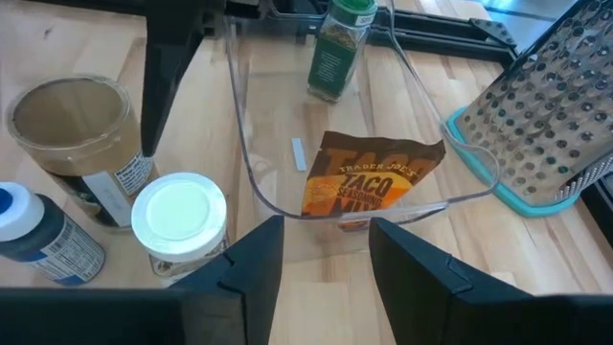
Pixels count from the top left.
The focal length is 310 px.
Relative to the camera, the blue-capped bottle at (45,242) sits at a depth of 169 mm.
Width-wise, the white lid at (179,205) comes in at 44 mm.
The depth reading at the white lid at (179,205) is 154 mm.
